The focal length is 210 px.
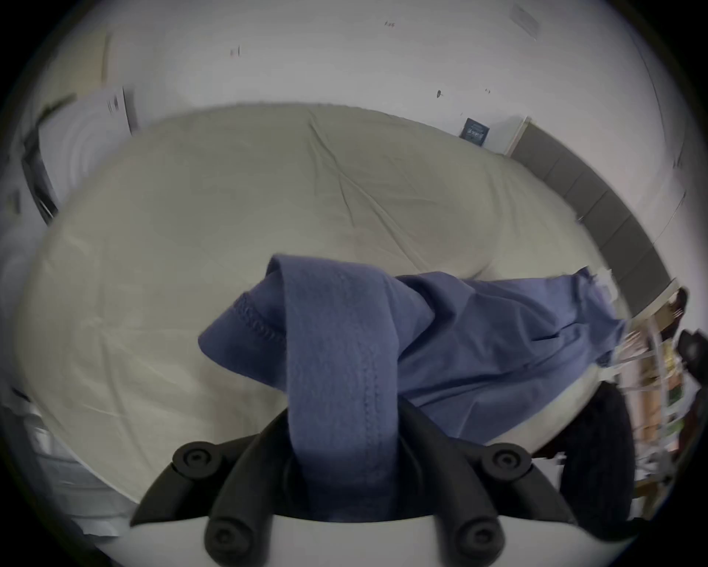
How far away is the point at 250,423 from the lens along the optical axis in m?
0.110

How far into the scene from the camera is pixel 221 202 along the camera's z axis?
0.679 feet

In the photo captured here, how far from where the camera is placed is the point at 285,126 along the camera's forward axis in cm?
37.8

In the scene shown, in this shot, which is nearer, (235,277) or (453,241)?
(235,277)

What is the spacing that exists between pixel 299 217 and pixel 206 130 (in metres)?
0.449

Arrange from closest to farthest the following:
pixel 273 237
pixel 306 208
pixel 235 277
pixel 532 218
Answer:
1. pixel 235 277
2. pixel 273 237
3. pixel 306 208
4. pixel 532 218

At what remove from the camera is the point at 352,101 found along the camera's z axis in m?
0.740

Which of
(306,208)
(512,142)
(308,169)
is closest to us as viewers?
(306,208)

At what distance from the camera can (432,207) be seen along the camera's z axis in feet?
0.923

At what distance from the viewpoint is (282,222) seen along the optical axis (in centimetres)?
20.6

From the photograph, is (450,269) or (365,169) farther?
(365,169)

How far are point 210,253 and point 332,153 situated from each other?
0.268m

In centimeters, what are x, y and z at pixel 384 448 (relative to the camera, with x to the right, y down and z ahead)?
(1.1, 6.1, 6.2)

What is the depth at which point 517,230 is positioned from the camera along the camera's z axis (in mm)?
329

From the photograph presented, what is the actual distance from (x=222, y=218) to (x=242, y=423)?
0.655ft

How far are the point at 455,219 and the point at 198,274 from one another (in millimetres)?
328

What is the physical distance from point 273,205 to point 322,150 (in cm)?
18.0

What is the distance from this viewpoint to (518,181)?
22.65 inches

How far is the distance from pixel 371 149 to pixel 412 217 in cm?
21.7

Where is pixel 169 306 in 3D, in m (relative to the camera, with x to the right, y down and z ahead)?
(-0.159, 0.019, 0.134)

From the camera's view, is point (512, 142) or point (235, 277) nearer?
point (235, 277)

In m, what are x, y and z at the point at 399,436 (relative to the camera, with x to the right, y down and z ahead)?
(0.017, 0.057, 0.064)

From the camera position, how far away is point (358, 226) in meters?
0.224
